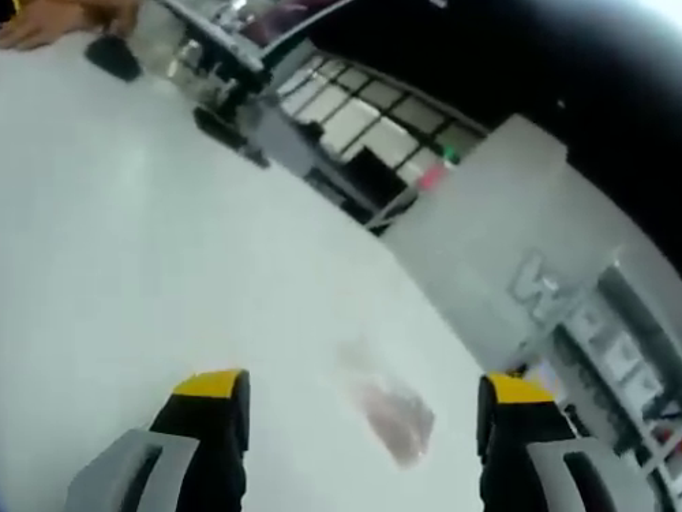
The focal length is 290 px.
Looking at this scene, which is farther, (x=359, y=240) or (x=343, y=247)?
(x=359, y=240)

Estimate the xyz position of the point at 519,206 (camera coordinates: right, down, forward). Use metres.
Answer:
(2.117, -0.568, 2.951)

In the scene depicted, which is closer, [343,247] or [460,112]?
[343,247]

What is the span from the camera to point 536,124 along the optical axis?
2.807 m

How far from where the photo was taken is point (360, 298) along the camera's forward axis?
0.433m

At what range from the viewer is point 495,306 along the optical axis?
2872mm

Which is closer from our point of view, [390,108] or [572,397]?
[572,397]

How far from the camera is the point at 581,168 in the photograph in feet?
8.260

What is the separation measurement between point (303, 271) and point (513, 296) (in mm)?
3163

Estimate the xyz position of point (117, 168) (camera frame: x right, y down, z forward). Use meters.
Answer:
(-0.179, -0.066, 0.172)

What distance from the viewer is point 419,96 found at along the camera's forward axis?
4157 millimetres

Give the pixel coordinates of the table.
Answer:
(105,245)

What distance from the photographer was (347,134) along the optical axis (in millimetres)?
4640

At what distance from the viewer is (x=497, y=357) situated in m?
2.701

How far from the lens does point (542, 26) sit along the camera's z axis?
1.641 m

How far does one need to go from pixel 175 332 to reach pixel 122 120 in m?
0.232

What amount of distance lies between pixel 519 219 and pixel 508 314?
1.128 meters

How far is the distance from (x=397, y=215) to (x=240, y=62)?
3369mm
